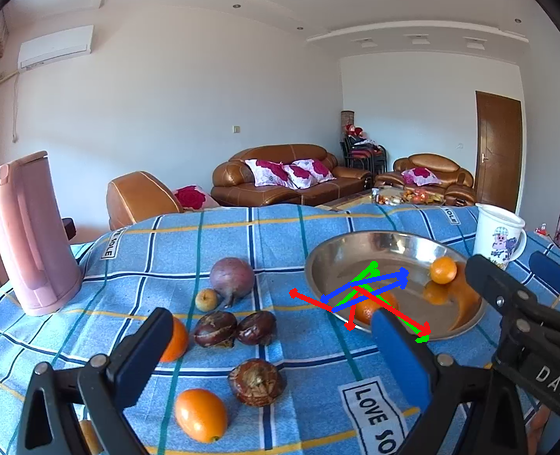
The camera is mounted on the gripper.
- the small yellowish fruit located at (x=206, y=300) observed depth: 0.24 m
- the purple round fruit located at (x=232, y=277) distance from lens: 0.25 m
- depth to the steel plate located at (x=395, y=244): 0.35 m
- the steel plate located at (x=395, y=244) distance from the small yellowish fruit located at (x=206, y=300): 0.29 m
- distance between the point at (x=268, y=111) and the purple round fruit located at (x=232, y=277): 3.21 m
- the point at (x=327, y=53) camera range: 3.56 m
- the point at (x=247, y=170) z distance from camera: 2.51 m
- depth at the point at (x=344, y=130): 4.15 m
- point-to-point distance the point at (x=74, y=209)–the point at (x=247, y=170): 1.86 m
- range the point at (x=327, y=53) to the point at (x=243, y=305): 4.83 m
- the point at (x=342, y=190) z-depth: 2.82 m
